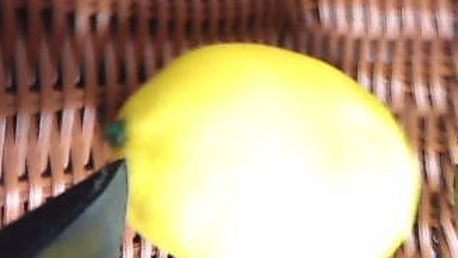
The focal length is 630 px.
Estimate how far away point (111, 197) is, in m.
0.116
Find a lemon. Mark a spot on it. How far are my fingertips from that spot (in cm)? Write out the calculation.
Where the fingertips would meet: at (293, 178), depth ≈ 13.3 cm
Lemon: at (268, 170), depth ≈ 13.4 cm
Ahead = object depth - fingertip depth = 13.4 - 13.3 = 0.1 cm
Right of the fingertips ≈ -0.5 cm
Down from the fingertips ≈ -0.2 cm
Straight-line distance = √(ahead² + right² + down²) = √(0.1² + (-0.5)² + (-0.2)²) = 0.5 cm
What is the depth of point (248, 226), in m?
0.133
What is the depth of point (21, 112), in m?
0.155
